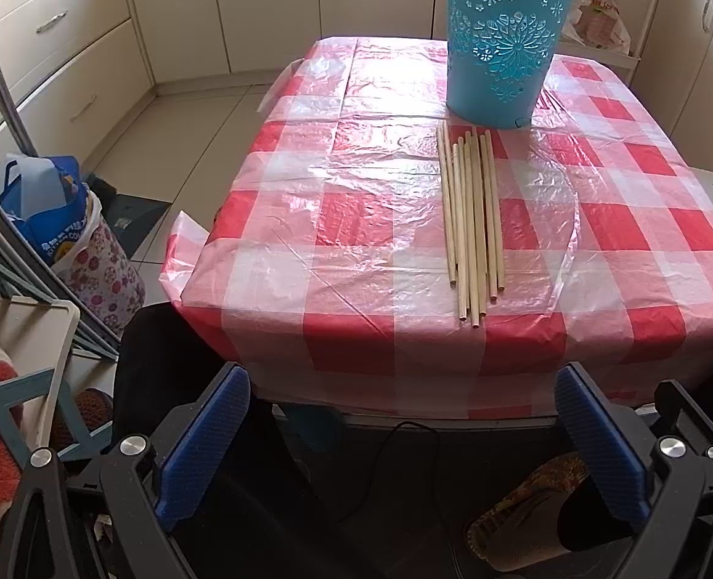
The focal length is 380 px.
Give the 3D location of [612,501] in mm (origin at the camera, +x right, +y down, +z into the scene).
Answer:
(58, 52, 64)

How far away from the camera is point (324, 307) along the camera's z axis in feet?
0.794

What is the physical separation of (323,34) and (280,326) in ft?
4.002

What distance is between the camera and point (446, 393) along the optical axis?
0.269 meters

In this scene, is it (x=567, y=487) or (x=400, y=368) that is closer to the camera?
(x=400, y=368)

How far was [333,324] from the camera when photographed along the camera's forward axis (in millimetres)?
235

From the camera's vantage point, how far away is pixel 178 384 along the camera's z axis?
0.250m

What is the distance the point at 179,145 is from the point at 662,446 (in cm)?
133.6

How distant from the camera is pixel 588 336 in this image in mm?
218

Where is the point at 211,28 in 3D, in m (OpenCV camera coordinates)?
(-0.557, -0.917, 1.060)

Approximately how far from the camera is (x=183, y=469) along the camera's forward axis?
7.7cm

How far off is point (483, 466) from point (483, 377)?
413 millimetres

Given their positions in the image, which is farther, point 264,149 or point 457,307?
point 264,149

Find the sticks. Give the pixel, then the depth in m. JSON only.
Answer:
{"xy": [472, 222], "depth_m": 0.276}

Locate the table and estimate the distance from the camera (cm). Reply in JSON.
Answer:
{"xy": [617, 252], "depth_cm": 25.4}

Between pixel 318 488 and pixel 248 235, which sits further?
pixel 318 488

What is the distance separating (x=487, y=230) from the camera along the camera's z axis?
0.893 feet

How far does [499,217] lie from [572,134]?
0.620 feet

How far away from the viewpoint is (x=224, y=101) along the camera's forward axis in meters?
1.241

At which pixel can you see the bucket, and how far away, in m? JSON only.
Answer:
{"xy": [500, 47], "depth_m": 0.277}
